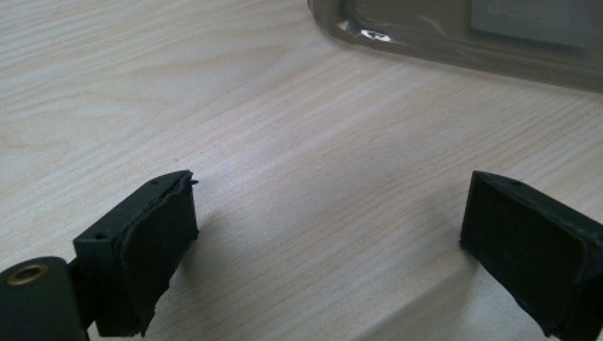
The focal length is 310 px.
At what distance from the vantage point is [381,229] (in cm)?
10.0

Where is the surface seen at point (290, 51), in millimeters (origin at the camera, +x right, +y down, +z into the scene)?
(-4, -53, 138)

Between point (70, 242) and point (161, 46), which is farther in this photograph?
point (161, 46)

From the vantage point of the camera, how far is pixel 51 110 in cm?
12.3

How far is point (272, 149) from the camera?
114 millimetres

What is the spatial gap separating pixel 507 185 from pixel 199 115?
0.105 m

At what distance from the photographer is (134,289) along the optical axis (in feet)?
0.205

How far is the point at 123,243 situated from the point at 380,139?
0.090m

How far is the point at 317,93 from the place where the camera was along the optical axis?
0.127m

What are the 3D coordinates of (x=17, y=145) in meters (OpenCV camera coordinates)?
(-0.107, -0.009, 0.115)

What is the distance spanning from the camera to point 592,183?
0.355ft

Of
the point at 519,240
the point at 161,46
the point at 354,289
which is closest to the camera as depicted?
the point at 519,240

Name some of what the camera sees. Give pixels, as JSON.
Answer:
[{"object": "clear brownish tub", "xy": [455, 43]}]

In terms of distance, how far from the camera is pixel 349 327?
8.7cm

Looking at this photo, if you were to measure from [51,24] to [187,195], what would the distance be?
0.134m

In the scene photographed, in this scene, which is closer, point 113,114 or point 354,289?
point 354,289

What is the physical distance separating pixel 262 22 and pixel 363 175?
9.2cm

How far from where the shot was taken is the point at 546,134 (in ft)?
0.387
